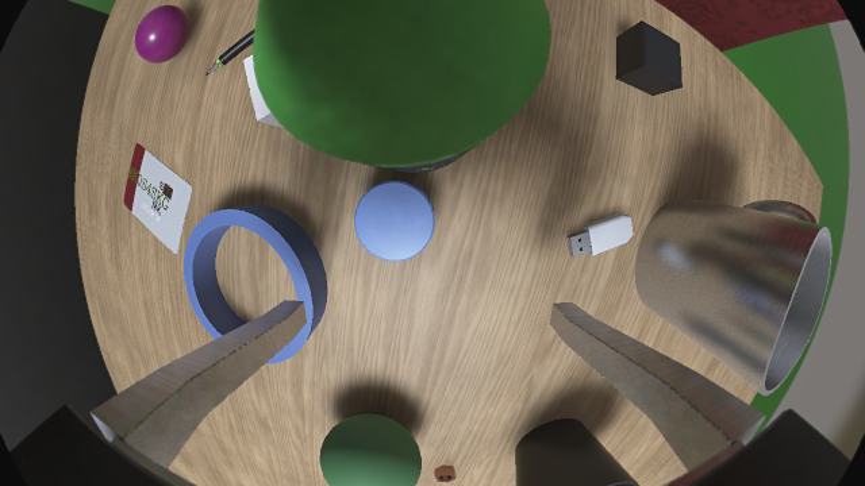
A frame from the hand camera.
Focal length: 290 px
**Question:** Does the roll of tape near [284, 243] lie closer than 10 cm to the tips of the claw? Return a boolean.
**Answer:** True

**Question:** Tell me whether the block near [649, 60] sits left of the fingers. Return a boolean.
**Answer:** False

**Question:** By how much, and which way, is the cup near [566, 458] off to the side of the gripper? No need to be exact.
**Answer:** From here, 9 cm right.

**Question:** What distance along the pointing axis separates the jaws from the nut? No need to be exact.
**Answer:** The nut: 4 cm.

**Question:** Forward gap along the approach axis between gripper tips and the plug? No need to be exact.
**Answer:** 4 cm more.

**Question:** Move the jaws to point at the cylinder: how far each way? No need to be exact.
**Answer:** Correction is 1 cm left and 3 cm up.

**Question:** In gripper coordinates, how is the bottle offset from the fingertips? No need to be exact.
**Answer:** Travel 0 cm left, 7 cm up and 7 cm back.

